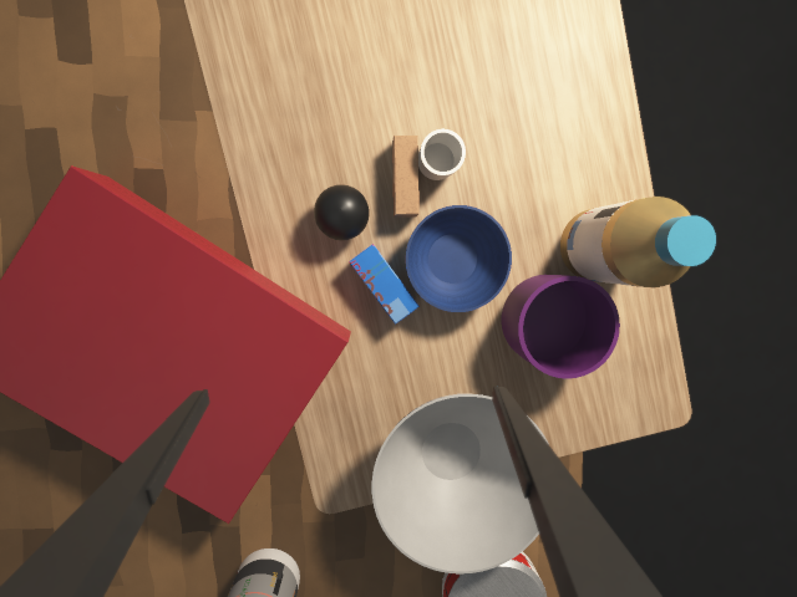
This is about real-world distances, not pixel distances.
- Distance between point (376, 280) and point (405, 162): 93 millimeters
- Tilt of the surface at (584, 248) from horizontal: 90°
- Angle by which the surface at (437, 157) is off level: 0°
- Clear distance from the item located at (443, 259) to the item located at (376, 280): 5 millimeters
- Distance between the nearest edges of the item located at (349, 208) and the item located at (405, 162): 20 millimeters
